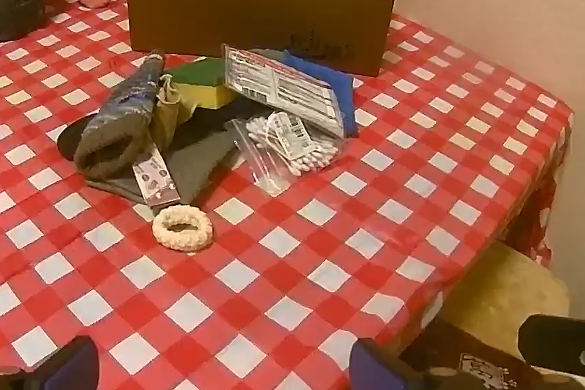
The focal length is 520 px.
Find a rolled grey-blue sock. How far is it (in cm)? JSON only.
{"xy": [118, 124], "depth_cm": 45.6}
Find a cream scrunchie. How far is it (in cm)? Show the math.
Location: (181, 230)
Endpoints: (152, 229), (213, 229)
Size in pixels = 213 − 152 = 61 px
Real size ≈ 5.2 cm
Distance = focal length × real size ÷ size in pixels = 520 × 5.2 ÷ 61 = 44.3 cm
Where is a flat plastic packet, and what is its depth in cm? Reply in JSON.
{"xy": [285, 89], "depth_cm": 53.7}
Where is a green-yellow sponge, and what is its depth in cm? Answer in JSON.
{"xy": [202, 76], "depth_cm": 50.8}
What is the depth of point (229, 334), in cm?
38.6
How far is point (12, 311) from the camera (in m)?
0.389
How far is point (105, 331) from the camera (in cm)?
38.4
